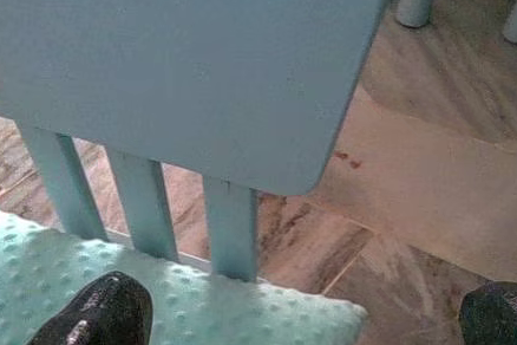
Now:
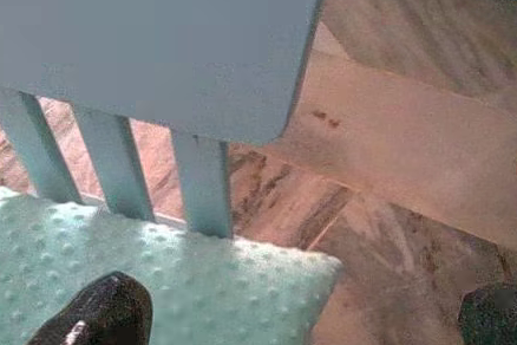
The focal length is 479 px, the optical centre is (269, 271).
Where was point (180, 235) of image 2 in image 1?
[204, 278]
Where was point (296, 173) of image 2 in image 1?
[316, 212]
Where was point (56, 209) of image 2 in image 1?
[82, 246]
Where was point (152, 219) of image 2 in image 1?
[177, 258]
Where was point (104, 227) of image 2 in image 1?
[129, 266]
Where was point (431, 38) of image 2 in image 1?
[453, 83]
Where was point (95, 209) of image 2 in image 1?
[120, 247]
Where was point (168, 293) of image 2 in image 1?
[191, 338]
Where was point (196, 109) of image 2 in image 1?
[231, 157]
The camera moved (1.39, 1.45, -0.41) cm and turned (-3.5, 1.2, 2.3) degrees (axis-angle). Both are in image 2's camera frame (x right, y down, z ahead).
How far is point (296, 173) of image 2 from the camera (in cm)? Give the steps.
Same point in image 1: (316, 212)
Lens distortion: small
Corrected for the turn = (316, 212) rotated by (3.5, -1.2, -2.3) degrees = (303, 181)
Disparity in y = 181 − 173 = 8 px, too small to triangulate
Depth by eye ≈ 92.7 cm
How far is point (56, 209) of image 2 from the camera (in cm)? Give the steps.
Same point in image 1: (82, 246)
Lens distortion: small
Corrected for the turn = (82, 246) rotated by (3.5, -1.2, -2.3) degrees = (68, 224)
Disparity in y = 224 − 209 = 15 px
Pixels from centre = 224 − 271 = -47 px
Depth = (focal length × move down − pixels from centre × move ahead) ÷ disparity = (479 × 1.45 − (-47) × (-0.41)) ÷ 15 = (694.55 − 19.27) ÷ 15 = 675.28 ÷ 15 = 45.0 cm
